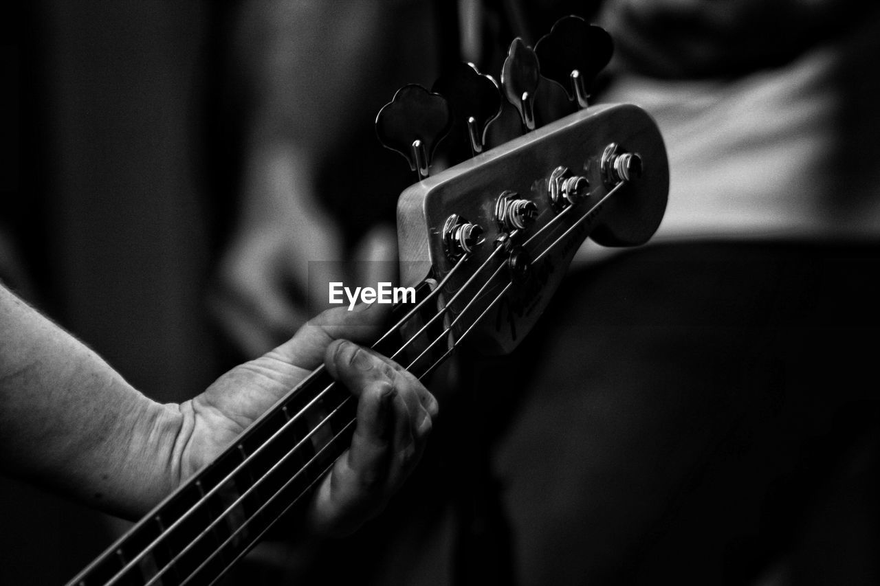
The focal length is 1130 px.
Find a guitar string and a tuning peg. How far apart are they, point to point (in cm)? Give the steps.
Guitar string: at (329, 387), depth ≈ 48.3 cm
Tuning peg: at (414, 125), depth ≈ 50.2 cm
Offset in the image plane ≈ 12.1 cm
Depth offset = 50.2 - 48.3 = 1.9 cm
Total distance = √(offset in the image plane² + depth offset²) = √(12.1² + 1.9²) = 12.2 cm
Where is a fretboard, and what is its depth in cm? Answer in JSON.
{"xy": [243, 489], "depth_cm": 46.2}
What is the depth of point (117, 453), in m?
0.51
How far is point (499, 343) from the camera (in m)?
0.53
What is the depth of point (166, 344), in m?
0.71
